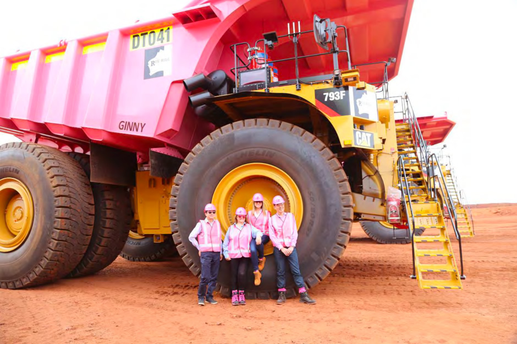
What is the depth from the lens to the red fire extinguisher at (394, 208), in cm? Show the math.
Edge pixels: (393, 197), (393, 223)
Real size across the line of sight ≈ 35.9 cm
Size in pixels = 223 − 197 = 26 px
Focal length ≈ 360 px
Distance = focal length × real size ÷ size in pixels = 360 × 35.9 ÷ 26 = 497.1 cm
